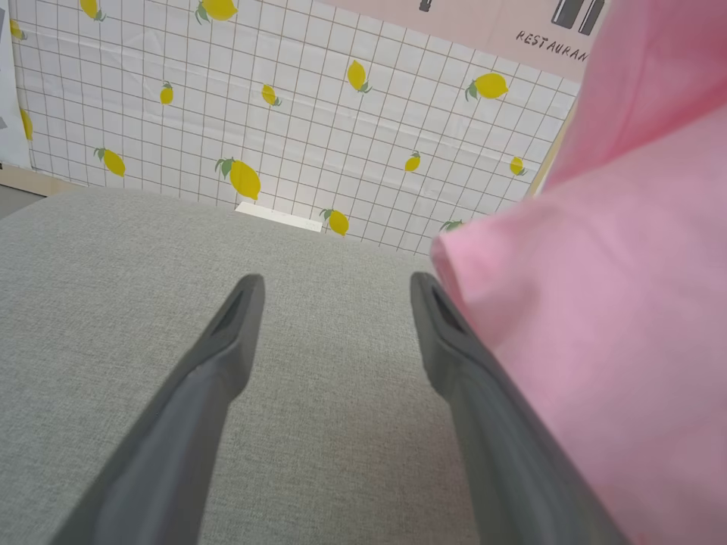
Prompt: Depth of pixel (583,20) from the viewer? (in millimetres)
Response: 731 mm

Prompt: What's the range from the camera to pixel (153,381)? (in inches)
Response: 8.0 in

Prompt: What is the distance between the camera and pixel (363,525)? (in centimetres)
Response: 18.2 cm

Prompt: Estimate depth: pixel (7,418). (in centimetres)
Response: 16.3 cm

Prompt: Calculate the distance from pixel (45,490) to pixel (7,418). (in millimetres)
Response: 48 mm

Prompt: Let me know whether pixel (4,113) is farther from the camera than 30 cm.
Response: Yes

